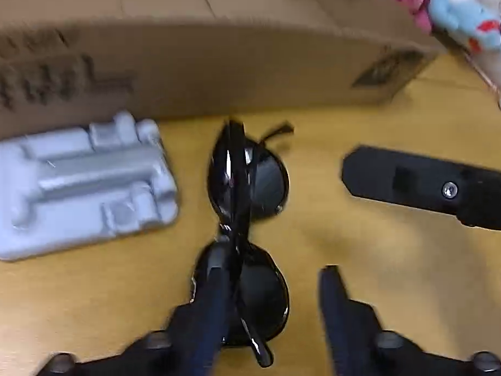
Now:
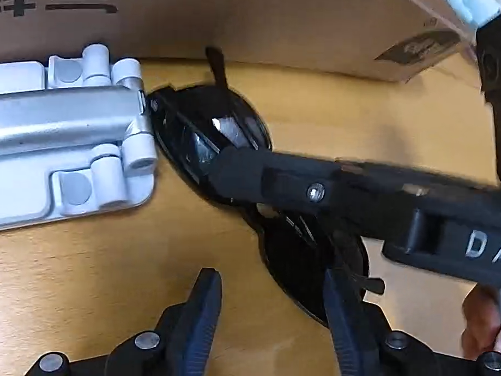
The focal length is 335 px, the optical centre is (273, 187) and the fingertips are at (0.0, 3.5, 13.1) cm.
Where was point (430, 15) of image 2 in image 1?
[388, 43]
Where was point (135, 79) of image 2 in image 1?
[154, 134]
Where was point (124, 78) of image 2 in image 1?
[146, 133]
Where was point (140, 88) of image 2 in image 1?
[159, 141]
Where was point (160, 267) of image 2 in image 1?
[188, 268]
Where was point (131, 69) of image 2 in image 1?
[151, 127]
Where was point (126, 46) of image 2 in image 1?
[145, 110]
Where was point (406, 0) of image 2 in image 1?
[364, 39]
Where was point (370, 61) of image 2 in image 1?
[349, 89]
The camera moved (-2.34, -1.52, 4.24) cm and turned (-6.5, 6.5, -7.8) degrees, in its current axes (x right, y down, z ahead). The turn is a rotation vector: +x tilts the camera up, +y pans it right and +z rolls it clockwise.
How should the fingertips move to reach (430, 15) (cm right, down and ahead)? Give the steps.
In image 1: (388, 43)
Lens distortion: too large to triangulate
Estimated depth ≈ 16.5 cm
Right of the camera ≈ 9.4 cm
Down from the camera ≈ -10.3 cm
From the fingertips = (right, down, depth) − fingertips = (9.4, -10.3, 16.5) − (0.0, 3.5, 13.1) = (9.4, -13.8, 3.4) cm
Between the fingers? no
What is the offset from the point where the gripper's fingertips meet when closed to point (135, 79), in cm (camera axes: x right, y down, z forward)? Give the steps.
In image 1: (154, 134)
Lens distortion: too large to triangulate
Estimated depth ≈ 11.5 cm
Right of the camera ≈ -5.3 cm
Down from the camera ≈ -4.1 cm
From the fingertips = (right, down, depth) − fingertips = (-5.3, -4.1, 11.5) − (0.0, 3.5, 13.1) = (-5.3, -7.6, -1.6) cm
Between the fingers? no
